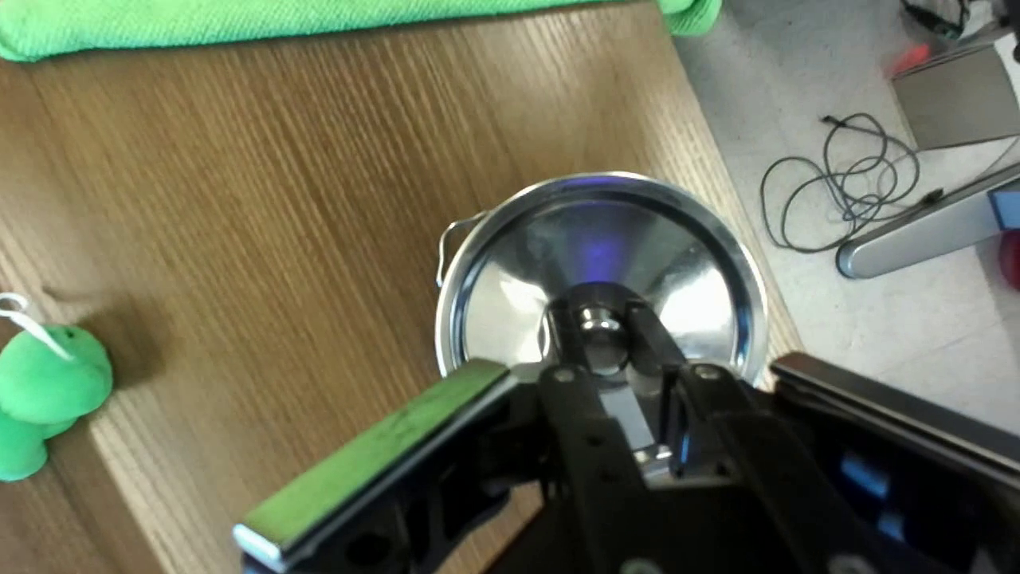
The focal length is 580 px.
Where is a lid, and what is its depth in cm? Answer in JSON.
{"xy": [614, 228], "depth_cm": 18.6}
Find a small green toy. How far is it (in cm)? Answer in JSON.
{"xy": [54, 361], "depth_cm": 21.6}
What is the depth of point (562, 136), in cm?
24.4
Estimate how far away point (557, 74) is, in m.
0.243
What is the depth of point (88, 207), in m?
0.238
